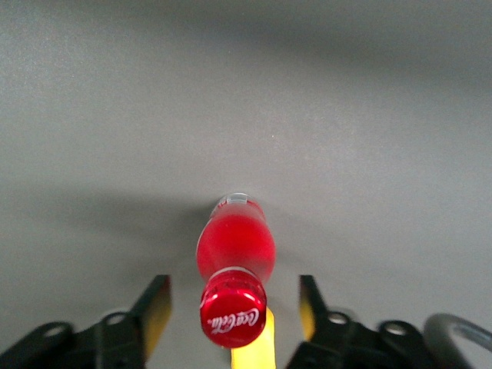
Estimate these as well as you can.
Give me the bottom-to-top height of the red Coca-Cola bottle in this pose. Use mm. 187
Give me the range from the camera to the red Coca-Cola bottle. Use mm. 141
